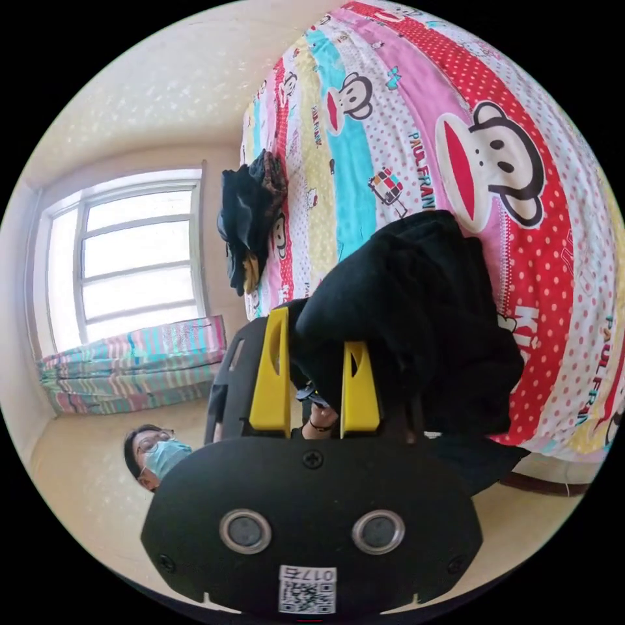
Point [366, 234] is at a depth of 0.278 m.
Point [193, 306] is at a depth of 1.291 m.
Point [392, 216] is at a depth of 0.235 m.
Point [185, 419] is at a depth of 0.943 m.
